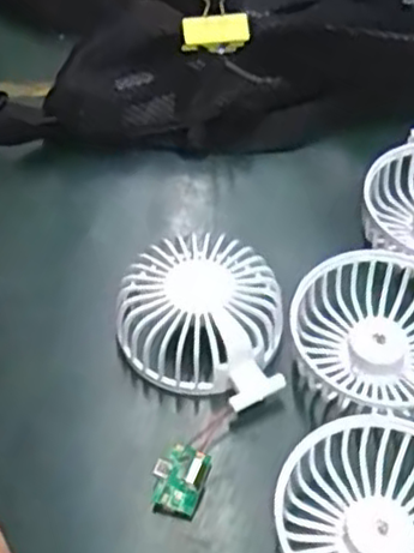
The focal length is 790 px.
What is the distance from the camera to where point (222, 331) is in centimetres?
39.3

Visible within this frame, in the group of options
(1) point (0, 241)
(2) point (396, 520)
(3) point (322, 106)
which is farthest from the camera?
(3) point (322, 106)

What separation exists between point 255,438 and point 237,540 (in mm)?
54

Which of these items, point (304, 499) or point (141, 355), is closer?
point (304, 499)

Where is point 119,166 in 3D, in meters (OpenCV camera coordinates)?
(-0.057, -0.071, 0.505)

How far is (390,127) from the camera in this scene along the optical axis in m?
0.504

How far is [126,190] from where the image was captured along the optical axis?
486mm

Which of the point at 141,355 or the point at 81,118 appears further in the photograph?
the point at 81,118

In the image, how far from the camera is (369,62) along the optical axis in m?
0.524

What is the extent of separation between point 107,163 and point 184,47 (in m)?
0.089

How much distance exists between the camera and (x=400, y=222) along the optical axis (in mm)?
454

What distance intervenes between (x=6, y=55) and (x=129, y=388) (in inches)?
13.14

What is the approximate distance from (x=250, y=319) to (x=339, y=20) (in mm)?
228

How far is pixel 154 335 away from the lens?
40.1cm

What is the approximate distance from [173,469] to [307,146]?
0.239 m

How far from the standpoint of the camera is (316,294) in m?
0.418

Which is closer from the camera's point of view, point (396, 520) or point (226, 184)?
point (396, 520)

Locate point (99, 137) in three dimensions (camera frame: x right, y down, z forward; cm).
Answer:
(-7.1, -9.1, 51.1)

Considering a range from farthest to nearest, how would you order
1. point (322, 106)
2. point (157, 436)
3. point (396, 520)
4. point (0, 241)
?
point (322, 106) → point (0, 241) → point (157, 436) → point (396, 520)

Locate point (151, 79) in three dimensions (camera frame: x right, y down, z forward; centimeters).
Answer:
(-3.5, -12.6, 50.0)

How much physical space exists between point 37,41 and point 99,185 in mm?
179

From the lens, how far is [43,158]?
503 mm

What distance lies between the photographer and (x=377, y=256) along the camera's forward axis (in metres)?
0.418
